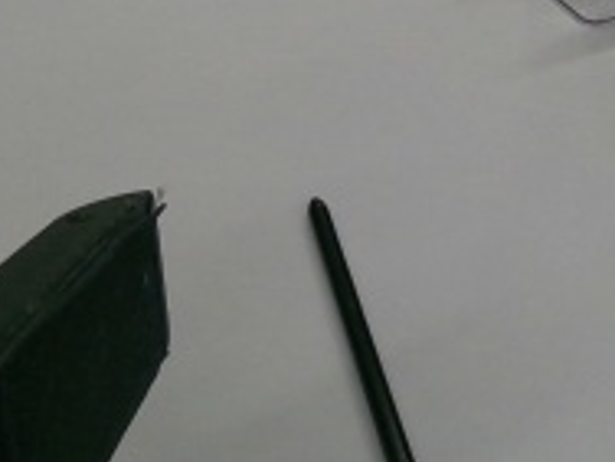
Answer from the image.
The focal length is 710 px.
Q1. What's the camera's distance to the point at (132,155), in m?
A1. 0.273

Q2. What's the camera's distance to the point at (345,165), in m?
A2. 0.271

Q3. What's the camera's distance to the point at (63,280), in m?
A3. 0.077

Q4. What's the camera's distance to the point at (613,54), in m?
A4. 0.320

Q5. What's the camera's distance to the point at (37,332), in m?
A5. 0.071

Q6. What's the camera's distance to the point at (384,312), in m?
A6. 0.228

